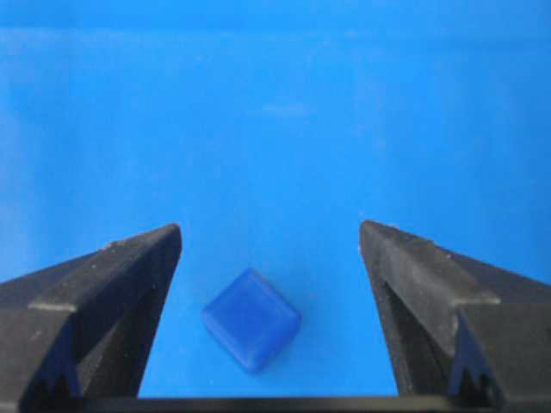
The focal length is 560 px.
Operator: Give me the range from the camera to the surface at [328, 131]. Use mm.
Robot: ~365 mm
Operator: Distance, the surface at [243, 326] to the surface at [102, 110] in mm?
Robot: ~182 mm
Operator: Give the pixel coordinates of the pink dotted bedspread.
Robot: I can't tell, because I don't see any pink dotted bedspread.
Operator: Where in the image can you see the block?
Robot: [251, 329]
